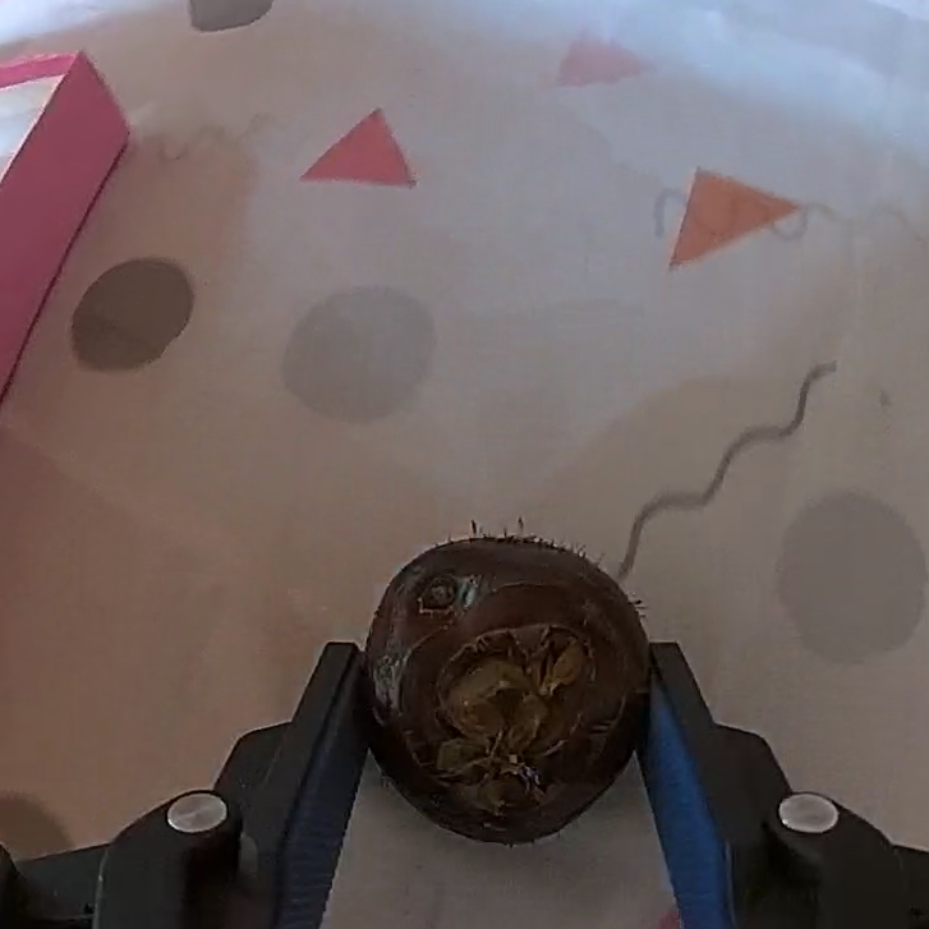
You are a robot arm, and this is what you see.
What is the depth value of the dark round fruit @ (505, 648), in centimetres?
10.1 cm
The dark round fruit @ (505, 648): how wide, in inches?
1.5 in
